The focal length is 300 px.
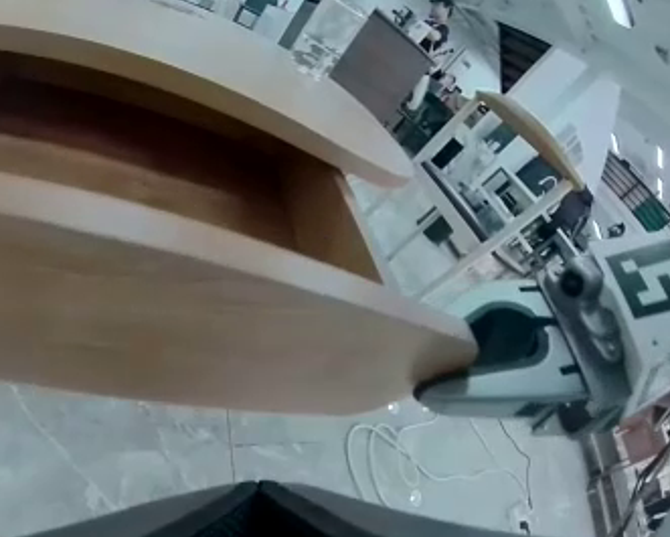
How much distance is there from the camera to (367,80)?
1.407 m

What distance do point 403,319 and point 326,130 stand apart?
0.543ft

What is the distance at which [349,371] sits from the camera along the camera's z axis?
0.145m

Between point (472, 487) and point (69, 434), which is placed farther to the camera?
point (472, 487)

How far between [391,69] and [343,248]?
1.529 meters

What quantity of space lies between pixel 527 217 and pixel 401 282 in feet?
2.237

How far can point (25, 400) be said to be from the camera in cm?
26.0

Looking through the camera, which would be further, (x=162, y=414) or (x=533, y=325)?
(x=162, y=414)

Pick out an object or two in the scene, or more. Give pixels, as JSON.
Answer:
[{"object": "drawer", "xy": [19, 286]}]

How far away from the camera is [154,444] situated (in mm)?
352

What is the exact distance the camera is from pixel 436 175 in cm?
90.5

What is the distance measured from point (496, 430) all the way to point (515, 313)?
125.1 centimetres

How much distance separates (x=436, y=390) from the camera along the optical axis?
0.169 metres

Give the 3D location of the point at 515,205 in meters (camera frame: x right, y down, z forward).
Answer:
(2.143, -0.792, 3.609)

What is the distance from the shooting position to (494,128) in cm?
428.8

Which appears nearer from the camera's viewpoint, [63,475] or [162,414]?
[63,475]

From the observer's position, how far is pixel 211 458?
0.397m

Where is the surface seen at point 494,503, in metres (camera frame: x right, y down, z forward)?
(0.604, 0.762, 0.845)
